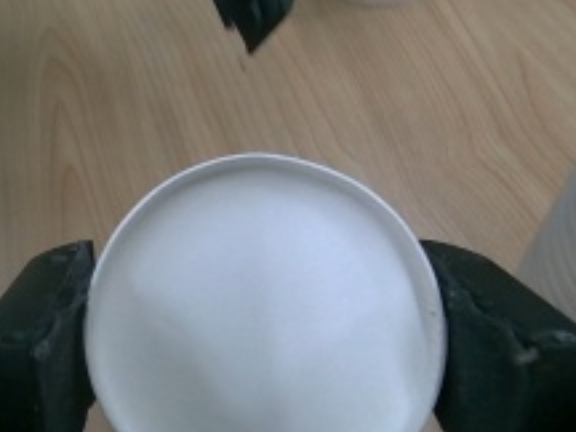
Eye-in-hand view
1. Estimate depth: point x=204, y=260.
0.075m.
2. From the camera's viewpoint, is point x=334, y=260 closer in than point x=537, y=262? True or false?
True.
3. Give me the direct distance from point x=537, y=262 to point x=73, y=84.
0.251m.
